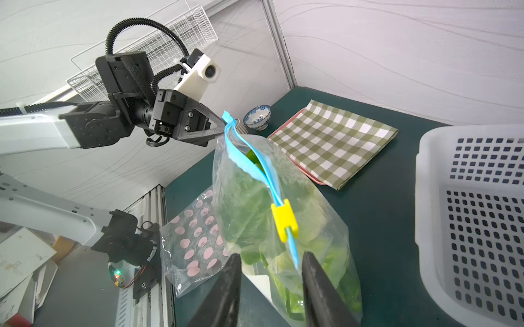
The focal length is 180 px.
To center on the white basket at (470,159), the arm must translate right.
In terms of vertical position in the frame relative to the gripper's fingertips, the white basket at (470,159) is further up.
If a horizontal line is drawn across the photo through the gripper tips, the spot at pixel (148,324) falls below it.
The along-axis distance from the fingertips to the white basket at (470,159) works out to 21.1 centimeters.
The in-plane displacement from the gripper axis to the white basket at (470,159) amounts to 33.3 centimeters right and 4.7 centimeters down.
